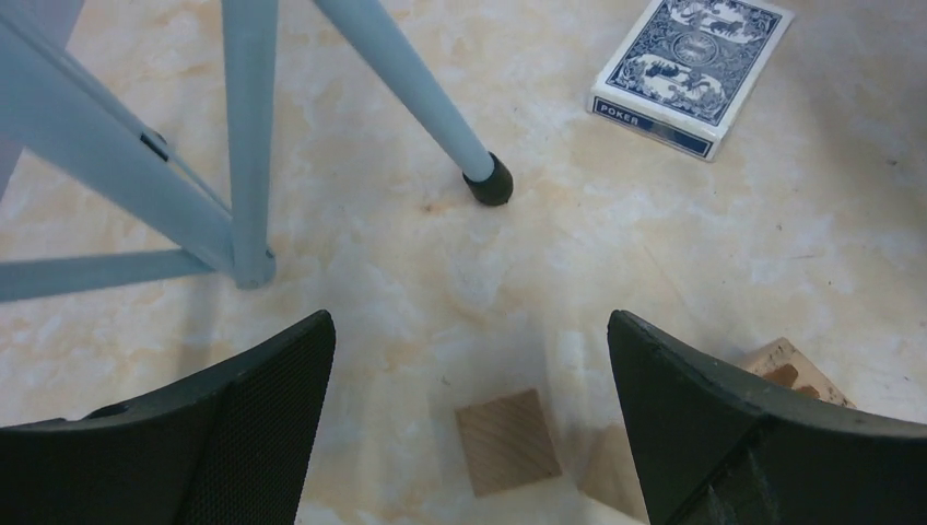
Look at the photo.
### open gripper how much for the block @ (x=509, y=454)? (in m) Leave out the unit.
0.028

